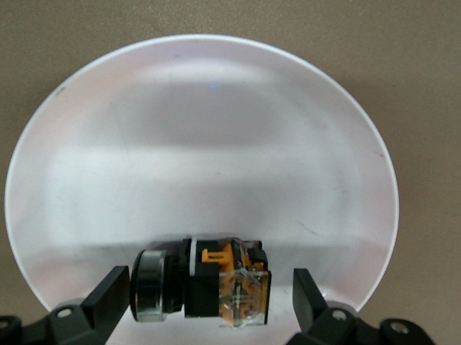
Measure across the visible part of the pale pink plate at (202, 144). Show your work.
Real span: about 17.2 cm
Edges: (6, 189), (397, 189)
Span in the image = 397 - 6 = 391 px
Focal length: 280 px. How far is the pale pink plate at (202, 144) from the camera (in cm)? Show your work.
Distance from the camera = focal length * real span / span in the image = 280 * 17.2 / 391 = 12.3 cm
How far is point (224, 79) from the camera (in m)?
0.12
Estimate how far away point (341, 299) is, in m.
0.15
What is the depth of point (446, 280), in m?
0.17
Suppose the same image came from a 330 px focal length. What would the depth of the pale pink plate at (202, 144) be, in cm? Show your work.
Distance from the camera = focal length * real span / span in the image = 330 * 17.2 / 391 = 14.5 cm
